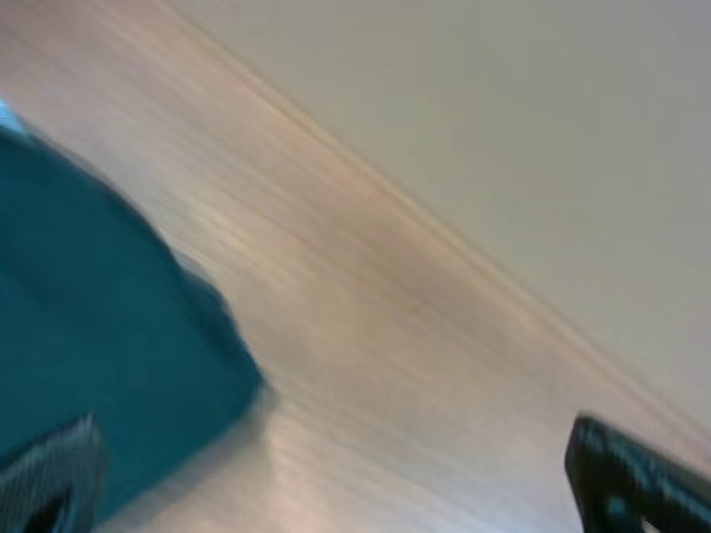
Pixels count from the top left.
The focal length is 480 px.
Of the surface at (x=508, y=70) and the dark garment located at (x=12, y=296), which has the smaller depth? Of the surface at (x=508, y=70) and the dark garment located at (x=12, y=296), the one in front from the camera's view is the dark garment located at (x=12, y=296).
